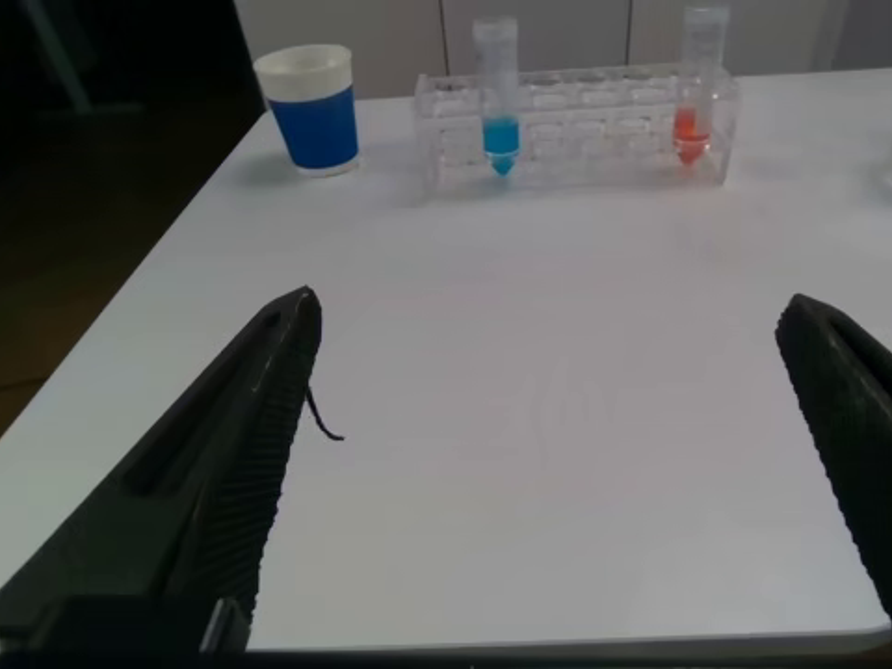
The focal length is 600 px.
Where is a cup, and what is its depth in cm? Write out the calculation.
Pixel: (303, 73)
Endpoints: (300, 47), (311, 175)
Size in the image = √((311 - 300)² + (175 - 47)²) = 128 px
Actual size ≈ 10.5 cm
Distance = focal length × actual size / size in the image = 600 × 10.5 / 128 = 49.2 cm
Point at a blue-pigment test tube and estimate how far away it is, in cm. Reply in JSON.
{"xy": [493, 30], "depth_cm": 41.3}
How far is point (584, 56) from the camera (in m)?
1.313
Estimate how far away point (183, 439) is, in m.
0.078
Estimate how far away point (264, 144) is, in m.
0.583
